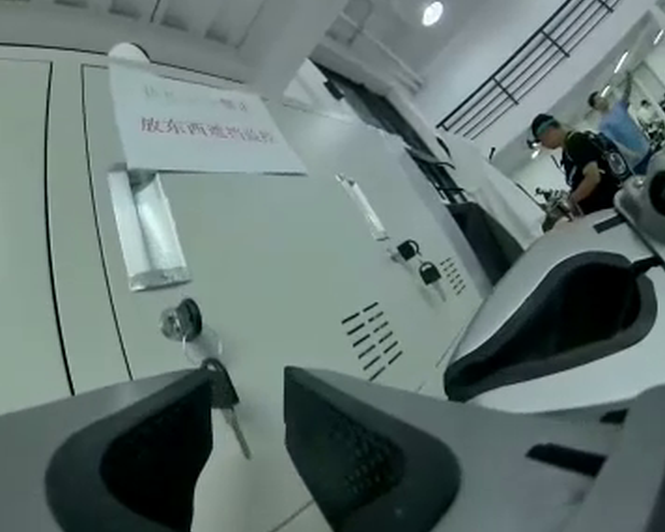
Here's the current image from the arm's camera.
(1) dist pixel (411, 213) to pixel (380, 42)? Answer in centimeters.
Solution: 540.4 cm.
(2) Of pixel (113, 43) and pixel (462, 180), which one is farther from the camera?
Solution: Pixel (462, 180).
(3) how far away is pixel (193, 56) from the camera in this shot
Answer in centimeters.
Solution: 93.9 cm.
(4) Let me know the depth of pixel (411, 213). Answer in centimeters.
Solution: 51.9 cm.
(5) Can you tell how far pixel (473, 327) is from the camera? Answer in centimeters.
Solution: 12.8 cm.
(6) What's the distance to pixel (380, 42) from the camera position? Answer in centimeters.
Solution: 425.2 cm.
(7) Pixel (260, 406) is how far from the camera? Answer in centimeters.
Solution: 17.2 cm.
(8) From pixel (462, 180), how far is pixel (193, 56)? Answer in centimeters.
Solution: 136.2 cm.
